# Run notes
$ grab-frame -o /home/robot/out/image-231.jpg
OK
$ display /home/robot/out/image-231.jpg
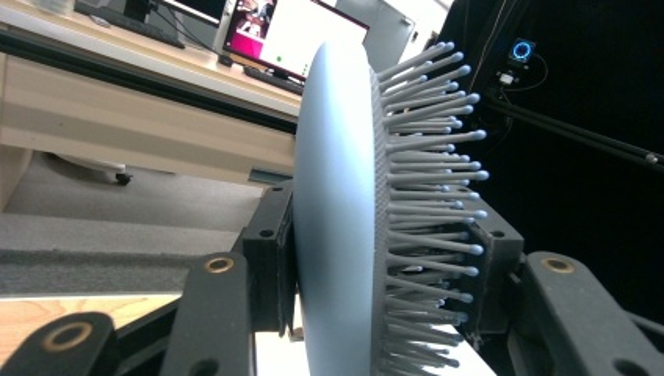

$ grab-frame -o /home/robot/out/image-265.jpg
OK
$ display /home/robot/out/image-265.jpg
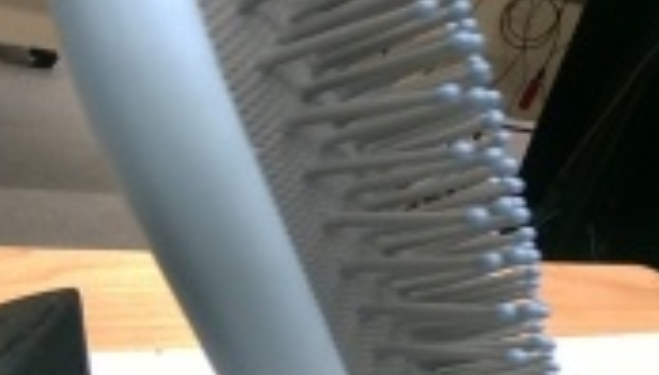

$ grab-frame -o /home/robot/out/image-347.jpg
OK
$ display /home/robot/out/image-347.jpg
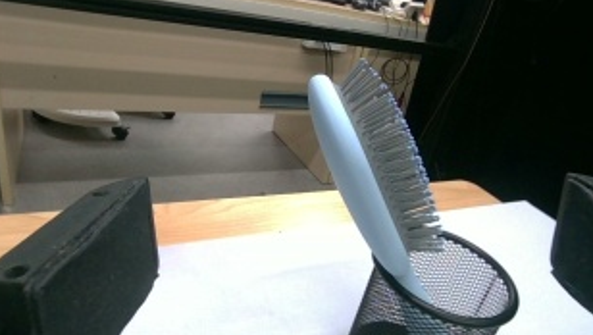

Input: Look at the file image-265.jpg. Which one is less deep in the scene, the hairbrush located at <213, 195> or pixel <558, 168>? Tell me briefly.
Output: The hairbrush located at <213, 195>.
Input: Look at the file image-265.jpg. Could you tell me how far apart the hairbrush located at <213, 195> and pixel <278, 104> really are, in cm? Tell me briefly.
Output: roughly 1.1 cm
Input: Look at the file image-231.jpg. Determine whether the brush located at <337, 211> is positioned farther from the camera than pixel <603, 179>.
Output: Nope.
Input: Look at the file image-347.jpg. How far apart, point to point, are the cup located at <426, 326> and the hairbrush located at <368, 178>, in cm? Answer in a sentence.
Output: It comes to 9.9 cm.
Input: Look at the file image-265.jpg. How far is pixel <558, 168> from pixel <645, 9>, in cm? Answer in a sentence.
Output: I'd say 30.5 cm.
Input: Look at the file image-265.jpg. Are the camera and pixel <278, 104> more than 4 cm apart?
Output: Yep.
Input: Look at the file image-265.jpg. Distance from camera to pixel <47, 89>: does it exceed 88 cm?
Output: Yep.
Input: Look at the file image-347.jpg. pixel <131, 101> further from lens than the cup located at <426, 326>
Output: Yep.
